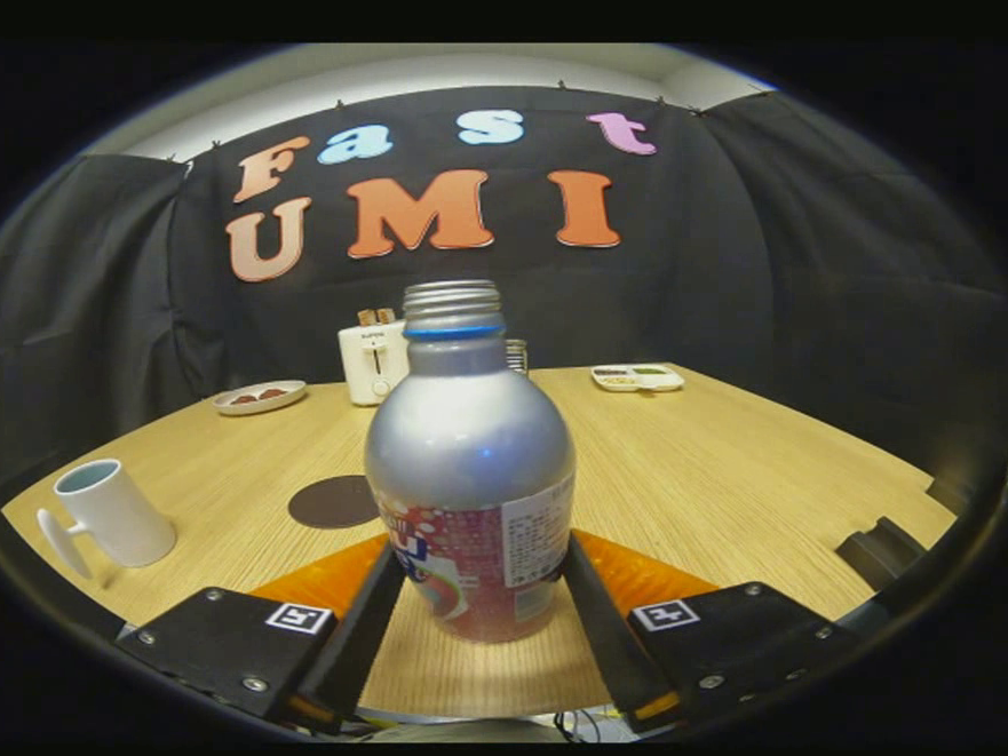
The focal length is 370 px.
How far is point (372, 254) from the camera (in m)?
0.834
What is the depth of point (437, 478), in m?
0.097
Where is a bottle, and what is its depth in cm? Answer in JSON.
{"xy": [470, 495], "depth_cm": 9.7}
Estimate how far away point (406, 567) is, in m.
0.123
